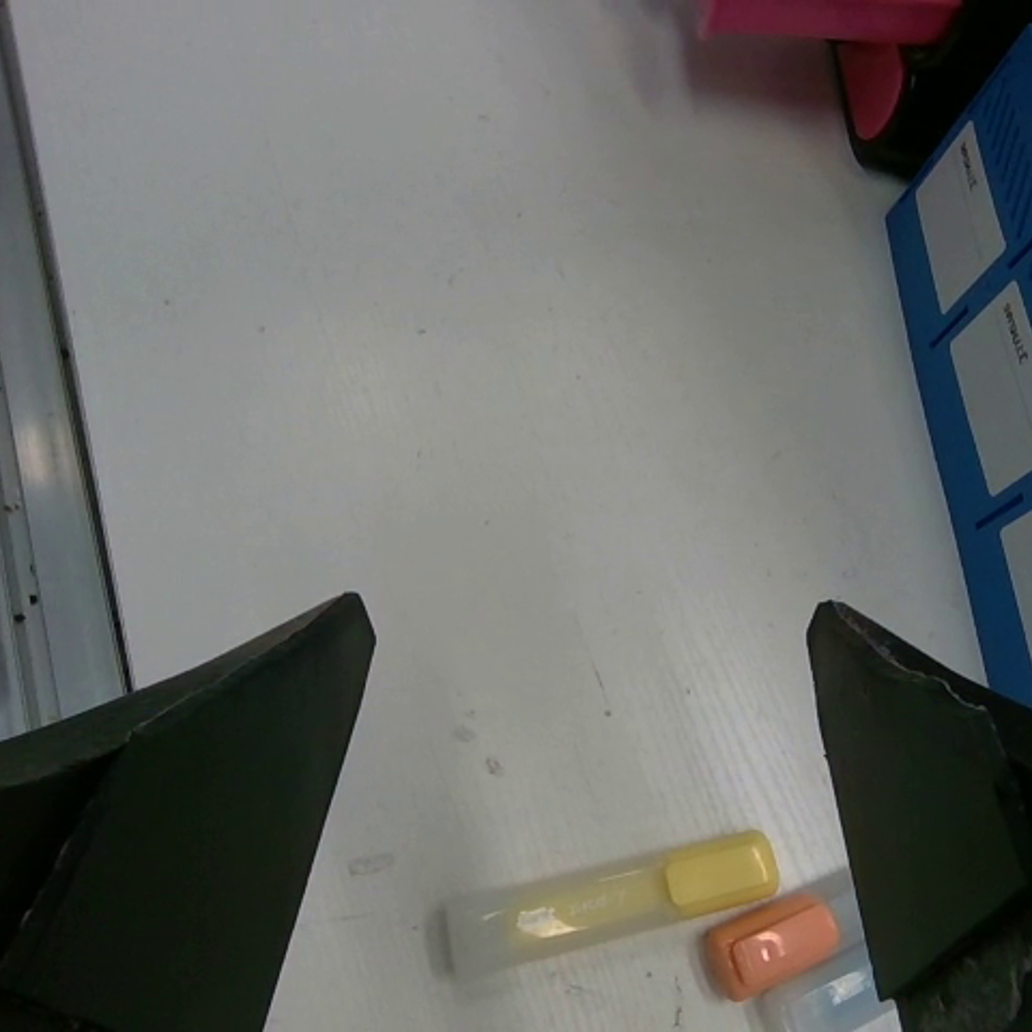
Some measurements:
How wide does the yellow highlighter at (545, 919) measure? Reply in plain English.
I'd estimate 2.4cm.
Measure the straight-line distance from the orange highlighter at (779, 940) to the yellow highlighter at (545, 919). Reply in plain English.
It comes to 8.2cm.
Longest side of the yellow highlighter at (545, 919) — how long? Reply in plain English.
I'd guess 11.6cm.
